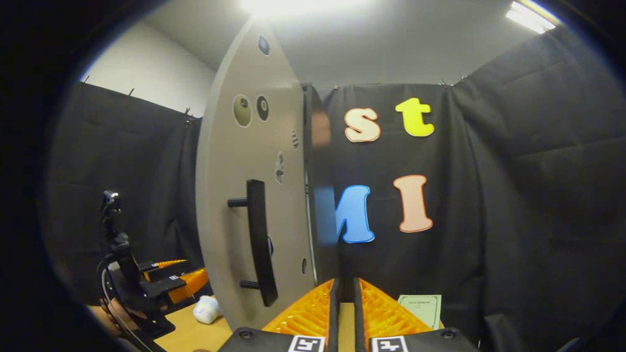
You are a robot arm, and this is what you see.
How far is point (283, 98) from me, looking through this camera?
15.4 inches
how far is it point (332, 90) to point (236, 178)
45.8 inches
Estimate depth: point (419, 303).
19.3 inches
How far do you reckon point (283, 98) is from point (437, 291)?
42.5 inches
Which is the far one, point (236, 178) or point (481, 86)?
Point (481, 86)
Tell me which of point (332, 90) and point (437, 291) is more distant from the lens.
Point (332, 90)
